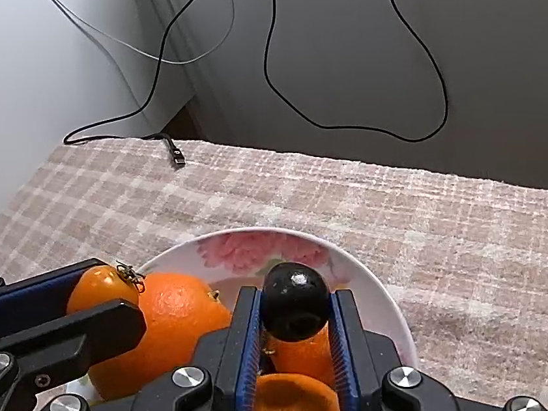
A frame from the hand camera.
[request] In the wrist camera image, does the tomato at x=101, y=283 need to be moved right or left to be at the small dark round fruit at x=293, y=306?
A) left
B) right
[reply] B) right
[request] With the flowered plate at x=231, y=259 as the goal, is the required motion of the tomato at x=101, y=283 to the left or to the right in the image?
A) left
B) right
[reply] B) right
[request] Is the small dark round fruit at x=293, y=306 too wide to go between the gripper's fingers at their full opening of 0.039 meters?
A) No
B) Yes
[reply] A) No
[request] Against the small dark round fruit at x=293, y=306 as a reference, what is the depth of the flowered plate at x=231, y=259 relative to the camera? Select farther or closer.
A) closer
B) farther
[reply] B) farther
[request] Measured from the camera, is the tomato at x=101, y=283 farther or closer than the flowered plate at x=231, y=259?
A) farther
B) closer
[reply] B) closer
